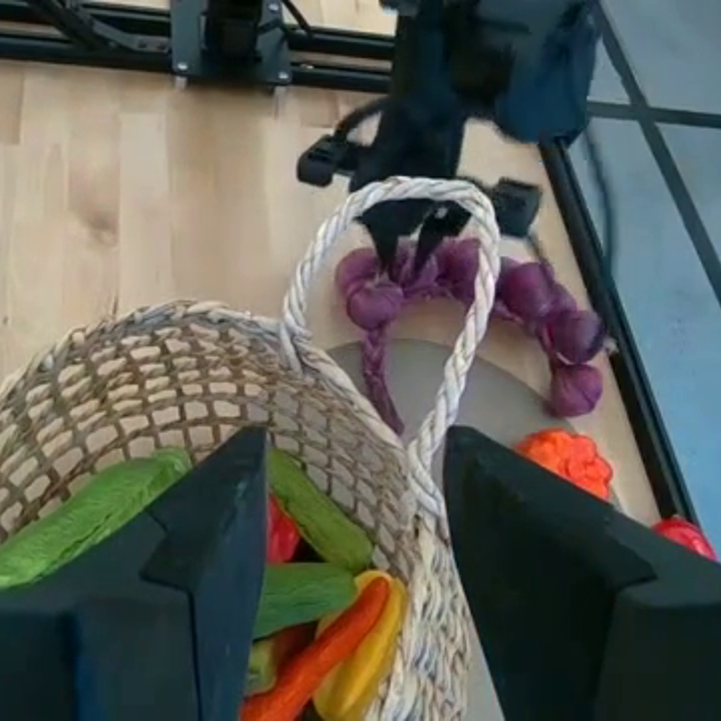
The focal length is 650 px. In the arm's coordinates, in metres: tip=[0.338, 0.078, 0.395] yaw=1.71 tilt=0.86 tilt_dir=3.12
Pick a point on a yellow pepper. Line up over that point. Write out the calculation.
Yellow pepper: pixel (351, 683)
Going straight down, the gripper lands at: (190, 642)
Error right in the image ~ 0.096 m
Error up in the image ~ -0.028 m
Image right, in the arm's axes = (cos(yaw), sin(yaw)) = (cos(1.71), sin(1.71)) = (-0.139, 0.990)
Image up, in the arm's axes = (-sin(yaw), cos(yaw)) = (-0.990, -0.139)
Move = error right * image right + error up * image up = 0.096 * (-0.139, 0.990) + (-0.028) * (-0.990, -0.139) = (0.014, 0.099) m
Goal = tip + move = (0.338, 0.078) + (0.014, 0.099) = (0.352, 0.177) m
Length of the move = sqrt(0.014**2 + 0.099**2) = 0.100 m
Lined up before the move (within 0.02 m)? 0.100 >= 0.02, so no
